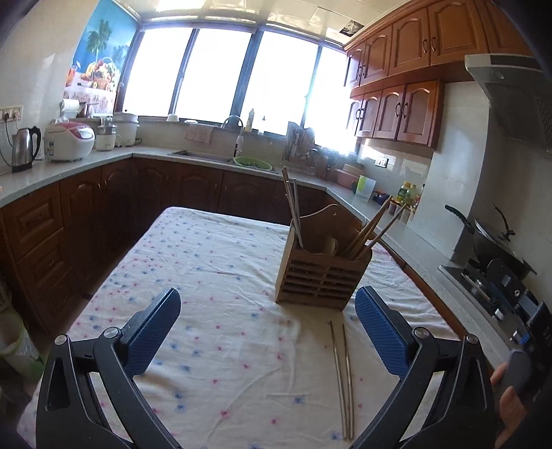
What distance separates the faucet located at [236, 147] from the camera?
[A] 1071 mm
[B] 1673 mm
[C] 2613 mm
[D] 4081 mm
B
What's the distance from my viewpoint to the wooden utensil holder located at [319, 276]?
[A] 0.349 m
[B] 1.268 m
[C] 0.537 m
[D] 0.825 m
A
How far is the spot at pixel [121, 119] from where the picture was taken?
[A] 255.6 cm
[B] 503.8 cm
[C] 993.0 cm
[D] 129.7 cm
D
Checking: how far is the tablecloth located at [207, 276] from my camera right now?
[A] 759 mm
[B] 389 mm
B
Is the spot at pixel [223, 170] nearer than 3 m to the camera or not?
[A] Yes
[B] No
A
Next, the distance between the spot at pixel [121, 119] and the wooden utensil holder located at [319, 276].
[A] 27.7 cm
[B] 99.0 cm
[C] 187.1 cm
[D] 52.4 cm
C
